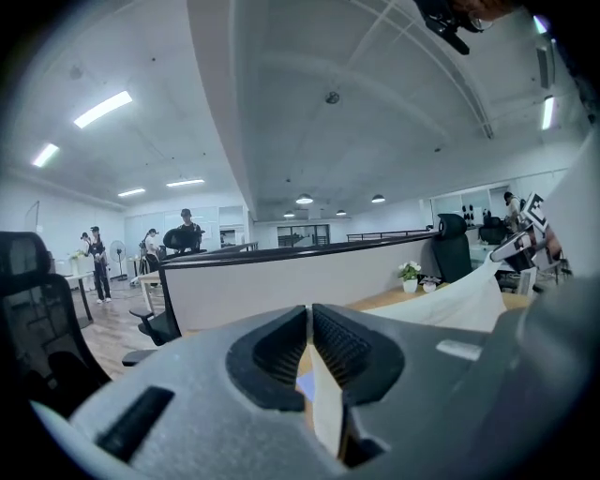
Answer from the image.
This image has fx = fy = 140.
depth of the surface at (x=349, y=278)
Give it in m. Round it. Format: JSON
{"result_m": 0.6}
How far into the scene is the surface at (x=428, y=217), counting from the camera in m? Round it. Format: JSON
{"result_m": 4.5}
What's the distance from my viewpoint to the surface at (x=276, y=124) in m? Round it. Format: JSON
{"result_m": 2.4}
